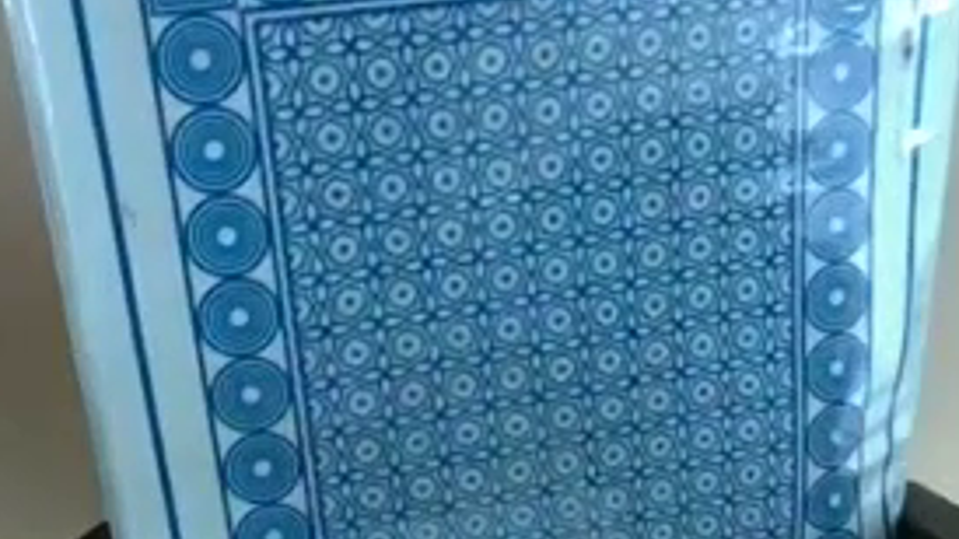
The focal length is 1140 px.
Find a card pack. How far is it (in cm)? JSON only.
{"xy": [516, 313], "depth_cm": 8.1}
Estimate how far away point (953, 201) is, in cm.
11.2
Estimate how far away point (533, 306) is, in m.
0.081
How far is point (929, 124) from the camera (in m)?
0.082
